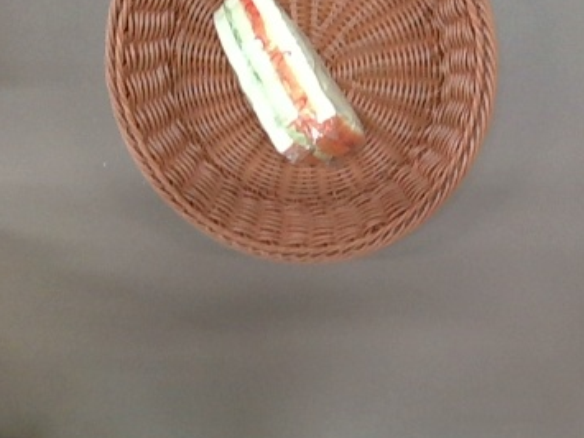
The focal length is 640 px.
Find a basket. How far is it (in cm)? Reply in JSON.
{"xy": [173, 147], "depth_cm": 52.2}
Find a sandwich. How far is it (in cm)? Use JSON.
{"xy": [283, 66], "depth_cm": 43.3}
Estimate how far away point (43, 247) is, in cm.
58.9
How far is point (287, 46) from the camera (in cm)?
43.7
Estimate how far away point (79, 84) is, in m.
0.534
